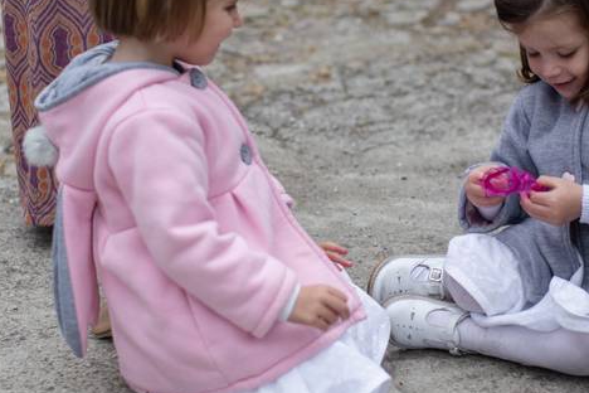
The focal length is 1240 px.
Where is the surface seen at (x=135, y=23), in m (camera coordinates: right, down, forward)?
(-0.27, -0.30, 2.14)

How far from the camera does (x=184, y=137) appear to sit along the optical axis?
2090 millimetres

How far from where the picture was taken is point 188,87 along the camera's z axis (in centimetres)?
217

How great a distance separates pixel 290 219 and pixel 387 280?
40cm

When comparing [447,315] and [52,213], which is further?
[52,213]

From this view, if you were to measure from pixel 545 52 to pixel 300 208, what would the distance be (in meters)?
1.03

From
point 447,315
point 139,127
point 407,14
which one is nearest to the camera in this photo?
point 139,127

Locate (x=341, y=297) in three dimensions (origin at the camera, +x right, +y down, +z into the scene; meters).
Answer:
(0.08, 0.17, 2.14)

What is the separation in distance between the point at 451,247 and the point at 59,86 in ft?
2.77

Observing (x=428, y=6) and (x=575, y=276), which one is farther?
(x=428, y=6)

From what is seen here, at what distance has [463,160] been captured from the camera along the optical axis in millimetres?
3408

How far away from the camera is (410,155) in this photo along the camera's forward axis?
3450 mm

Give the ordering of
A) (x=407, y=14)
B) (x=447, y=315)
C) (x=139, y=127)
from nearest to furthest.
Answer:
(x=139, y=127) → (x=447, y=315) → (x=407, y=14)

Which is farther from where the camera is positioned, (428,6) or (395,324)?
(428,6)

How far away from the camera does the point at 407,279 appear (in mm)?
2634

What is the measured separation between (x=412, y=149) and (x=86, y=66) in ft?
4.68

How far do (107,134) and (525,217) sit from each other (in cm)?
93

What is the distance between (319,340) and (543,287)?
531 millimetres

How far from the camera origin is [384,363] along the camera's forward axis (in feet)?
8.13

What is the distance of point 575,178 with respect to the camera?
240cm

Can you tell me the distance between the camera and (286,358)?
86.7 inches

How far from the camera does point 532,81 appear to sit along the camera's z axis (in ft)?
8.11

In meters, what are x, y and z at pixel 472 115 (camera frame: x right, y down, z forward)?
(0.53, -0.24, 3.69)
